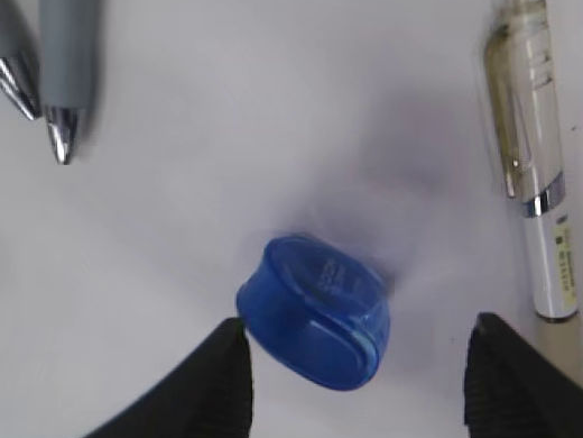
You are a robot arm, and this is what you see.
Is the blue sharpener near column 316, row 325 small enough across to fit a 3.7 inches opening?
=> yes
